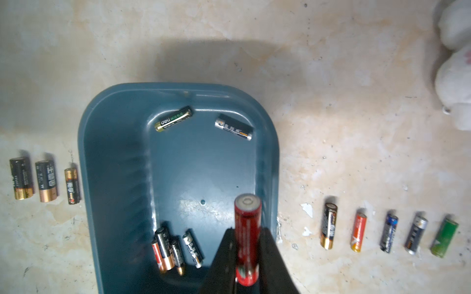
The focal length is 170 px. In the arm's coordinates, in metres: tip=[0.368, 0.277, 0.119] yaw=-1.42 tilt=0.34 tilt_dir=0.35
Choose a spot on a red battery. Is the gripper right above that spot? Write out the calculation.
Red battery: pixel (247, 203)
Going straight down, the gripper lands at: (248, 240)
Gap right in the image: about 0.000 m
Gap up in the image: about 0.026 m
Image right, in the arm's axes = (cos(yaw), sin(yaw)) = (cos(-1.42), sin(-1.42)) = (0.150, -0.989)
Image up, in the arm's axes = (-sin(yaw), cos(yaw)) = (0.989, 0.150)
Move = gap right * image right + gap up * image up = 0.000 * (0.150, -0.989) + 0.026 * (0.989, 0.150) = (0.026, 0.004) m
Target = tip + move = (0.368, 0.277) + (0.026, 0.004) = (0.394, 0.281) m
Distance to move = sqrt(0.026^2 + 0.004^2) = 0.026 m
Lined up (within 0.02 m)? 0.026 >= 0.02, so no
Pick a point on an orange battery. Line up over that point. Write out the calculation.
Orange battery: pixel (360, 219)
Going straight down, the gripper lands at: (248, 240)
Gap right in the image: about 0.128 m
Gap up in the image: about -0.043 m (measured parallel to the ground, though from here the point appears above the landing spot)
Image right, in the arm's axes = (cos(yaw), sin(yaw)) = (cos(-1.42), sin(-1.42)) = (0.150, -0.989)
Image up, in the arm's axes = (-sin(yaw), cos(yaw)) = (0.989, 0.150)
Move = gap right * image right + gap up * image up = 0.128 * (0.150, -0.989) + (-0.043) * (0.989, 0.150) = (-0.023, -0.133) m
Target = tip + move = (0.368, 0.277) + (-0.023, -0.133) = (0.345, 0.144) m
Distance to move = sqrt((-0.023)^2 + (-0.133)^2) = 0.135 m
Already lined up (within 0.02 m)? 0.135 >= 0.02, so no
